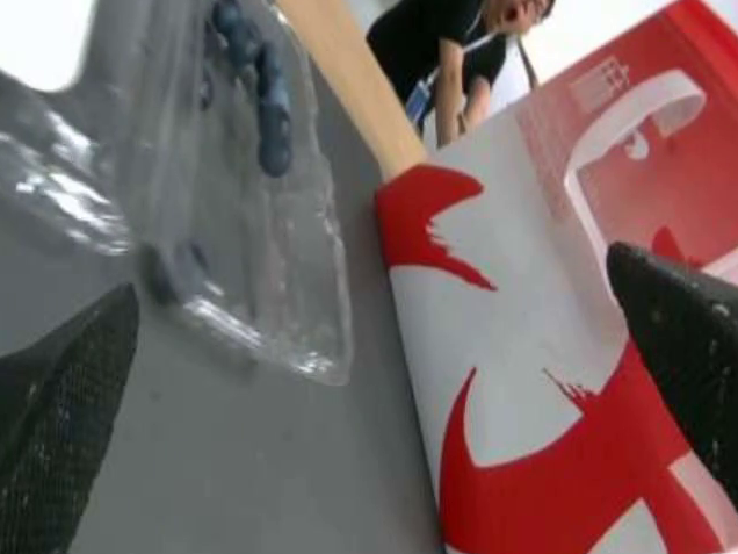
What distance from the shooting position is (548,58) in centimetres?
328.7

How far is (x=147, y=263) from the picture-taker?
0.210 m

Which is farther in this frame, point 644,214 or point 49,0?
point 644,214

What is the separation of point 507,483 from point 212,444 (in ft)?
0.786

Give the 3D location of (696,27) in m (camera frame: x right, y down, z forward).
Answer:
(0.238, -0.137, 0.422)

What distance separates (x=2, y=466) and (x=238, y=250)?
206mm

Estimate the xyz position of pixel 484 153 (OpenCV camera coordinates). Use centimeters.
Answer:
(9.5, -7.7, 48.1)

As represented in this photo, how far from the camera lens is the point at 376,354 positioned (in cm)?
40.8

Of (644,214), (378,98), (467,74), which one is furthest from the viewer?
(467,74)

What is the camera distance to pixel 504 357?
414 mm

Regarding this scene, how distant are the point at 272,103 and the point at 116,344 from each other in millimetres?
218

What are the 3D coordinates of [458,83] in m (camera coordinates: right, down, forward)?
(0.316, -0.519, 2.028)

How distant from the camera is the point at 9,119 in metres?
0.168

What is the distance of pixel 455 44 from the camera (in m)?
2.041

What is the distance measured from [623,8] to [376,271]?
3.238 m

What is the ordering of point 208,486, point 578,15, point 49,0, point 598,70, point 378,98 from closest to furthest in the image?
point 49,0 < point 208,486 < point 598,70 < point 378,98 < point 578,15

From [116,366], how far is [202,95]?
0.663ft

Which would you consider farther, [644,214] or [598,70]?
[598,70]

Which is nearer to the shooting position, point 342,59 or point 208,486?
point 208,486

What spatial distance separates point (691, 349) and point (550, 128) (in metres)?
0.384

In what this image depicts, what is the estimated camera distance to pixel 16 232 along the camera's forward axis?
0.522 ft

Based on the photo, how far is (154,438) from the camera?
7.33 inches

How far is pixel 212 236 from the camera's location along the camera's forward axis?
0.841ft
